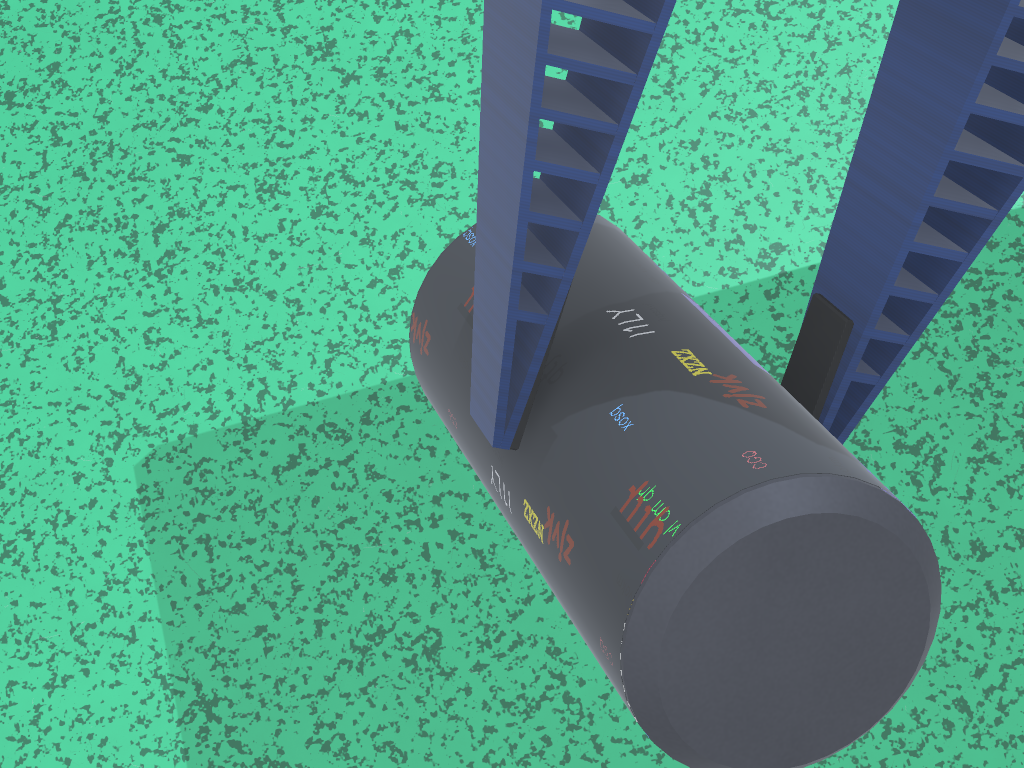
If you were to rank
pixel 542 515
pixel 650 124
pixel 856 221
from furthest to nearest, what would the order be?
pixel 650 124 > pixel 856 221 > pixel 542 515

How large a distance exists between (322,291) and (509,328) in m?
1.27

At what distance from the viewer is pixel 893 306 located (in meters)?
0.37

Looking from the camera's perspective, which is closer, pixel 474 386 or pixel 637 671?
pixel 637 671

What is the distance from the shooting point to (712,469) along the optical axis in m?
0.31

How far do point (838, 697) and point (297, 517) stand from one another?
1216mm

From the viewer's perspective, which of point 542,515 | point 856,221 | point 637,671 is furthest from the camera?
point 856,221

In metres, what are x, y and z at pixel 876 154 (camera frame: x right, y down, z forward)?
(0.065, -0.041, 0.365)

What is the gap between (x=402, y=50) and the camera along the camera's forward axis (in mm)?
1693

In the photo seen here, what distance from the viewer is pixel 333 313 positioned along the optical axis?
158.9cm

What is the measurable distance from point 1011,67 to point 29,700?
124.4 cm

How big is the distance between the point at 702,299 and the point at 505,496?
3.967ft

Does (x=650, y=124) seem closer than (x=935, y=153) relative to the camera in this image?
No

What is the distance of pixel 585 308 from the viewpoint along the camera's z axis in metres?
0.36

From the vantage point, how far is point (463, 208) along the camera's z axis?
1.62 m

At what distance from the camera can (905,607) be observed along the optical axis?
31.4cm

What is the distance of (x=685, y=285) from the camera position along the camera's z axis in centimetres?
156.4

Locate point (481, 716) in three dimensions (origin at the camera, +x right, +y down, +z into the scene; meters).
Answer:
(-0.021, 0.232, 1.431)

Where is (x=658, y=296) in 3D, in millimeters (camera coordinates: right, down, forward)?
(26, -16, 370)

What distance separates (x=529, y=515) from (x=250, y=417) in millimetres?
1227

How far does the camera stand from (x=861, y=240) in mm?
365
